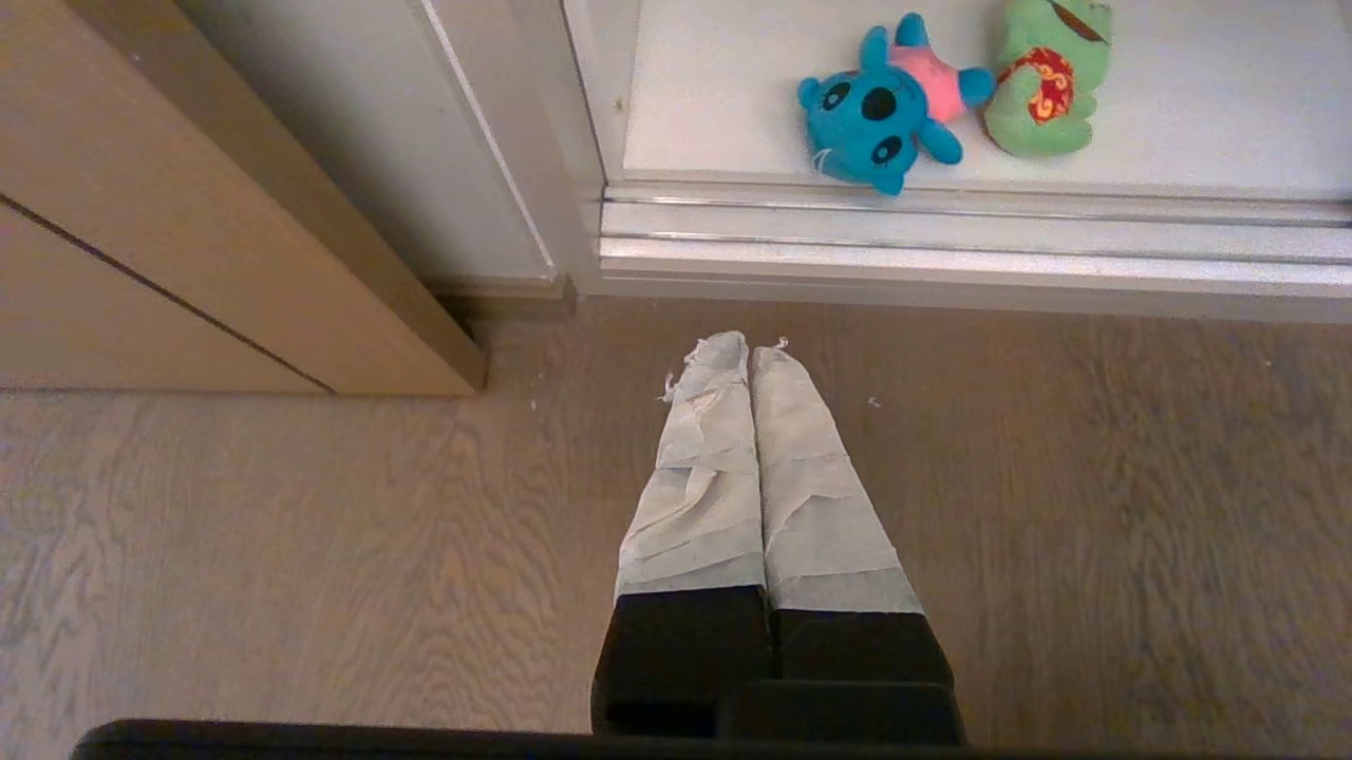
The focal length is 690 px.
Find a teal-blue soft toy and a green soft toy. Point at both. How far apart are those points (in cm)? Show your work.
Teal-blue soft toy: at (866, 107), depth ≈ 65.5 cm
Green soft toy: at (1039, 109), depth ≈ 67.1 cm
Gap across the image ≈ 17.6 cm
Depth gap = 67.1 - 65.5 = 1.6 cm
Straight-line distance = sqrt(gap across the image^2 + depth gap^2) = sqrt(17.6^2 + 1.6^2) = 17.7 cm
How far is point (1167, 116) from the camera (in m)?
0.733
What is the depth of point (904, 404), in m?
0.732
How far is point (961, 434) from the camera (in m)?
0.718
